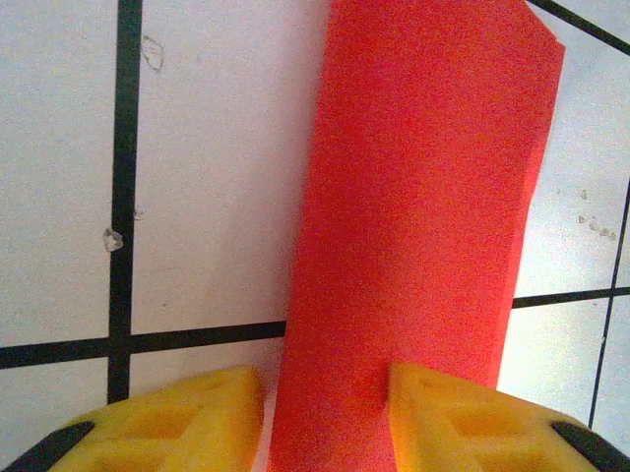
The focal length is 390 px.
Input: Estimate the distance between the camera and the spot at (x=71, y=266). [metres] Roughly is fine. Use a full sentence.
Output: The range from the camera to the spot at (x=71, y=266) is 0.07 metres.
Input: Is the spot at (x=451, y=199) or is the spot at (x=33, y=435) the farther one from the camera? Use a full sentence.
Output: Of the spot at (x=451, y=199) and the spot at (x=33, y=435), the one farther from the camera is the spot at (x=451, y=199).
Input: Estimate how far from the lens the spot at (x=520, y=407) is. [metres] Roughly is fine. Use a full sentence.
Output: The distance from the camera to the spot at (x=520, y=407) comes out to 0.07 metres.
